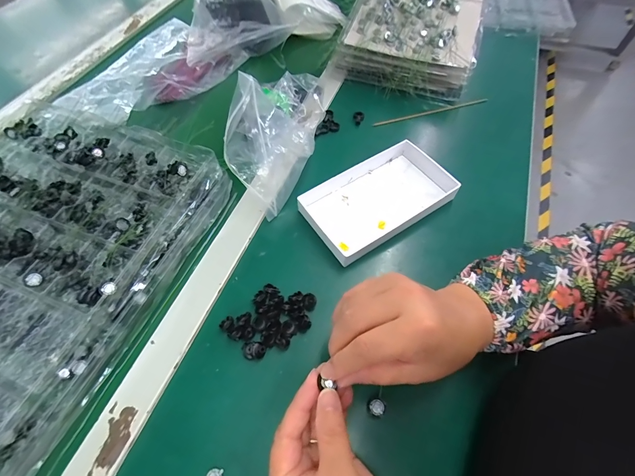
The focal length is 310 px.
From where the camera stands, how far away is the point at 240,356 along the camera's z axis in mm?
303

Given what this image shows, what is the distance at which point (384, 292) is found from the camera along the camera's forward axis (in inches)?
8.21

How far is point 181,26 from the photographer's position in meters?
0.62

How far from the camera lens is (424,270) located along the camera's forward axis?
0.35m

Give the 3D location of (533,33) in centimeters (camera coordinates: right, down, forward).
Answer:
(41.7, -39.6, 60.1)

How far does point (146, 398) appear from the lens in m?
0.29

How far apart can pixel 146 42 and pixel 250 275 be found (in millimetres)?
546

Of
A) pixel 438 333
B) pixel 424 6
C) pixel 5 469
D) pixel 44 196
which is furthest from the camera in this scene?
pixel 424 6

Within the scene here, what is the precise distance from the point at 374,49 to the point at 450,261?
35.0 cm

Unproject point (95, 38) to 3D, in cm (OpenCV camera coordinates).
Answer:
(-46.1, -41.4, 64.6)

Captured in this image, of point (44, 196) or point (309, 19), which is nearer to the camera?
point (44, 196)

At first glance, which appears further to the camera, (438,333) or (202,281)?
(202,281)

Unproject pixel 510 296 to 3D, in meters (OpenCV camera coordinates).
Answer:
(0.156, 0.047, 0.251)

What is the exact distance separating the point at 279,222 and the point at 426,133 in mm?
264

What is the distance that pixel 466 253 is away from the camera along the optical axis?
0.36 metres

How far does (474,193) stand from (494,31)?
1.358 feet

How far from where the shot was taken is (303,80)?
1.550 feet

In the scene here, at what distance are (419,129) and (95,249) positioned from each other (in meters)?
0.45

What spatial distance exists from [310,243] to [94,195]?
0.850 feet

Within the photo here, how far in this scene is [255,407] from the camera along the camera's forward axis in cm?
28.3

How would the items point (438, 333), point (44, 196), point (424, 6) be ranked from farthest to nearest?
point (424, 6), point (44, 196), point (438, 333)

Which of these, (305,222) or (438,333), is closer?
(438,333)

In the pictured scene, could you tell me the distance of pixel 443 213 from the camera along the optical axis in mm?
392
